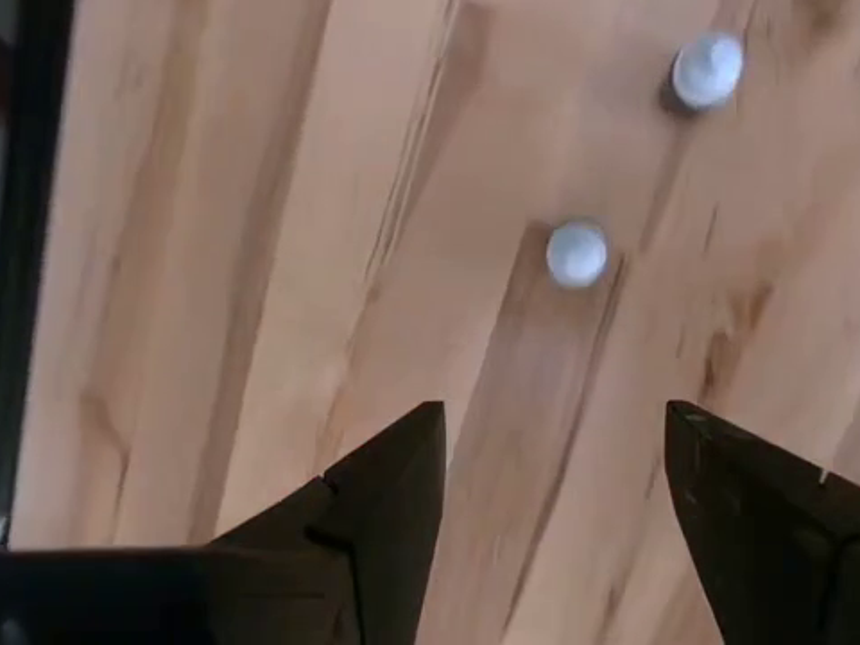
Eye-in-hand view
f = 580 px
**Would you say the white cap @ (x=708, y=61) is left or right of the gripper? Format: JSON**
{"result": "right"}

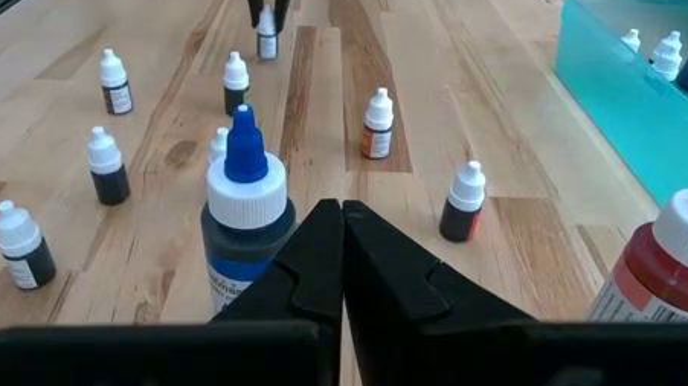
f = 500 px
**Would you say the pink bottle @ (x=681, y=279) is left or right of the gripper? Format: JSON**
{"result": "right"}

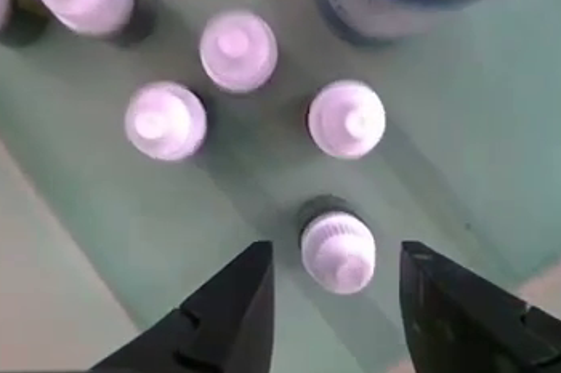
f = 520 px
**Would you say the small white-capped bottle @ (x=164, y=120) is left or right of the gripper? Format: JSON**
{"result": "left"}

